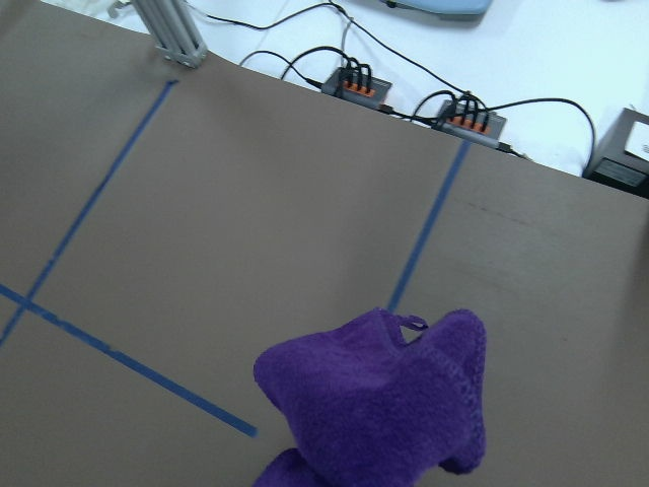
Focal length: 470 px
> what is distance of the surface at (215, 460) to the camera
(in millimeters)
The surface at (215, 460) sits about 468mm away.
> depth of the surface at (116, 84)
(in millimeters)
It's about 662mm away.
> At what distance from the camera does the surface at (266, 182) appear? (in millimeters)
Somewhere near 575mm.
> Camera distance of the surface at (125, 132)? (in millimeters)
Around 630mm.
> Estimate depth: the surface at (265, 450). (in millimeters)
Maybe 465mm.
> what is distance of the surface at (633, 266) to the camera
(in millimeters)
Maybe 483mm.
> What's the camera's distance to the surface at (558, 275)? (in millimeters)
It's 490mm away.
